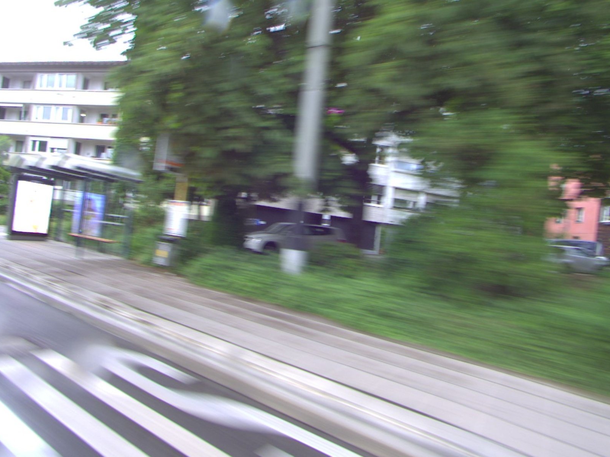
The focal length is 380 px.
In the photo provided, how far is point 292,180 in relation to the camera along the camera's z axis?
8.41m

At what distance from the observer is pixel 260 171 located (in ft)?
28.4

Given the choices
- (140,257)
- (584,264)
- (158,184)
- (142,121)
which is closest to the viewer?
(142,121)

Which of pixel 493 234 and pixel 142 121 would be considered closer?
pixel 493 234

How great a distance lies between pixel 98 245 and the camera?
507 inches

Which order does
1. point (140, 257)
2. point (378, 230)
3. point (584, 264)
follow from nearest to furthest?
point (140, 257)
point (584, 264)
point (378, 230)

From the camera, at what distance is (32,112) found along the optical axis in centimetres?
3383

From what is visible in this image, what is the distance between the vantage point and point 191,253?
1085 cm

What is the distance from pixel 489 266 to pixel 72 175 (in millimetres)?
13020

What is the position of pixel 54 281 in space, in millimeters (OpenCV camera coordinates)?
(-4690, 960, 7073)

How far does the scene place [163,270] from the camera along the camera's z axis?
9958 millimetres

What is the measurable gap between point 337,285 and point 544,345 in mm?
3698

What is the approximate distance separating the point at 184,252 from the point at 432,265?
6843mm

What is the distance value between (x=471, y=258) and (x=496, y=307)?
837 mm

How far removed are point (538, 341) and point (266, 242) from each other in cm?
1193

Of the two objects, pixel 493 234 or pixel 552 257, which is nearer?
pixel 493 234

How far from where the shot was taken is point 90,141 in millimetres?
33679

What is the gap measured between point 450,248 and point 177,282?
5.82 meters

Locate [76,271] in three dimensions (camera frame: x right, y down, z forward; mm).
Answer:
(-5078, 921, 8375)

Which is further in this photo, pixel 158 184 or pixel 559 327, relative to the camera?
pixel 158 184

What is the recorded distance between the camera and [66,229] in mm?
15047

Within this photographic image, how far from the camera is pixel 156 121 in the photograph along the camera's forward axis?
913 centimetres

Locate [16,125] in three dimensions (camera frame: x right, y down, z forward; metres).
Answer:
(-25.91, -8.92, 34.28)
